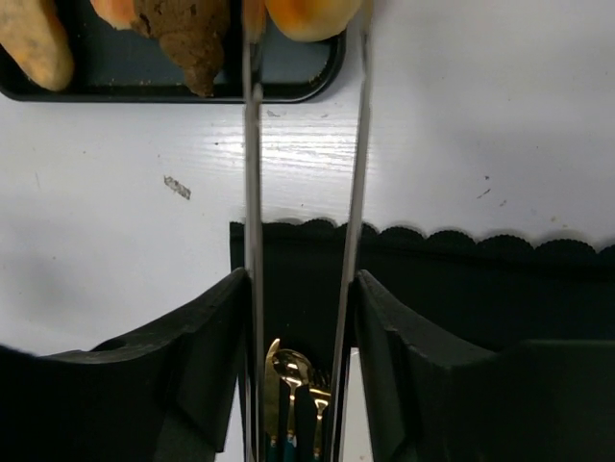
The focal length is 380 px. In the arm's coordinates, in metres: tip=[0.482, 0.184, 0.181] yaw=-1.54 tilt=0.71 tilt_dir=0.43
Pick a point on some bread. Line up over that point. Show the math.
Bread: pixel (33, 34)
Spot straight below the gripper: (373, 209)
Error right in the picture: about -0.280 m
Error up in the picture: about 0.138 m
Picture right, in the arm's axes = (cos(yaw), sin(yaw)) = (cos(-1.54), sin(-1.54)) = (0.031, -1.000)
Picture up, in the arm's axes = (-sin(yaw), cos(yaw)) = (1.000, 0.031)
Move = error right * picture right + error up * picture up = -0.280 * (0.031, -1.000) + 0.138 * (1.000, 0.031) = (0.129, 0.284) m
New position = tip + move = (0.482, 0.184) + (0.129, 0.284) = (0.611, 0.468) m
Distance to move = sqrt(0.129^2 + 0.284^2) = 0.312 m
Lined up already (within 0.02 m)? 0.312 >= 0.02, so no
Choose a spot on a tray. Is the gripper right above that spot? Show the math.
Tray: pixel (122, 66)
Spot straight below the gripper: (373, 209)
Error right in the picture: about -0.224 m
Error up in the picture: about 0.116 m
Picture right, in the arm's axes = (cos(yaw), sin(yaw)) = (cos(-1.54), sin(-1.54)) = (0.031, -1.000)
Picture up, in the arm's axes = (-sin(yaw), cos(yaw)) = (1.000, 0.031)
Move = error right * picture right + error up * picture up = -0.224 * (0.031, -1.000) + 0.116 * (1.000, 0.031) = (0.109, 0.228) m
New position = tip + move = (0.482, 0.184) + (0.109, 0.228) = (0.591, 0.412) m
Distance to move = sqrt(0.109^2 + 0.228^2) = 0.253 m
Lined up (within 0.02 m)? 0.253 >= 0.02, so no
